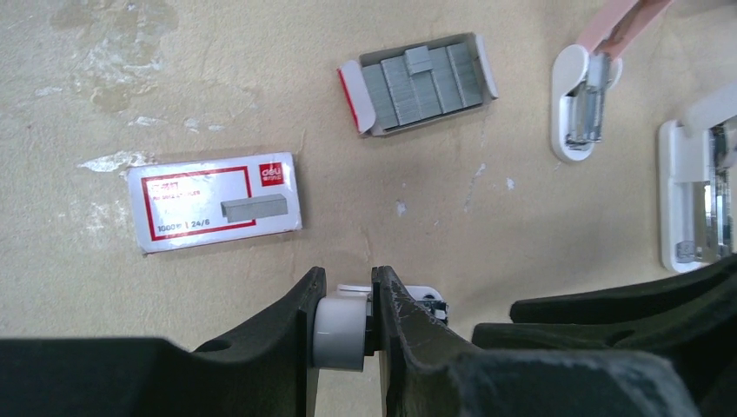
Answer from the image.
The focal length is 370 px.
Of point [682, 203] and point [328, 322], the one sitting further away is point [682, 203].
Comparing how far point [161, 228] and point [343, 340] are from the camera, the nearer is point [343, 340].
The range from the camera to point [544, 319] is 0.171 meters.
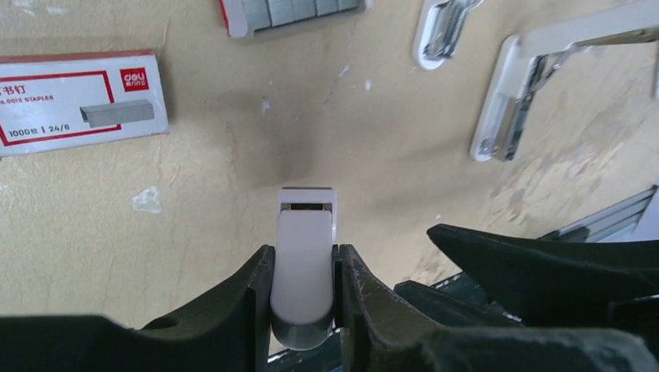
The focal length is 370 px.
Of point [329, 1] and point [146, 294], the one sitting further away is point [146, 294].
Comparing how far point [365, 161] and point [237, 154] are from the camera, the nearer is point [237, 154].
The range from the camera to point [631, 39] is 0.224 meters.
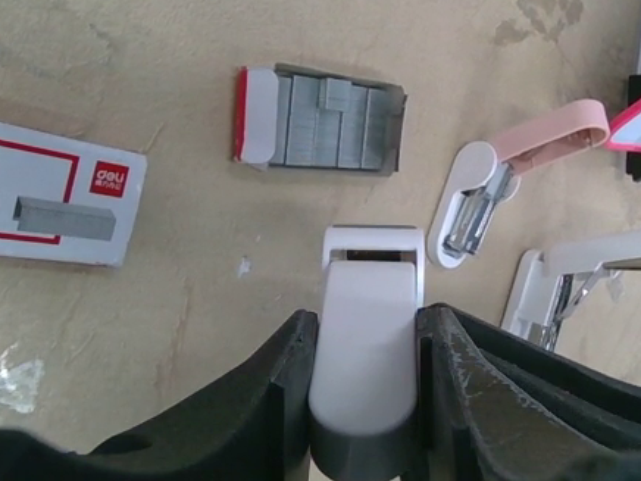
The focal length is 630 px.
Of point [409, 52] and point [553, 446], the one sitting further away is point [409, 52].
Comparing how far point [174, 365] and point [466, 61] are from the camera, the nearer is point [174, 365].
The range from the camera to point [571, 327] is 0.441 meters.
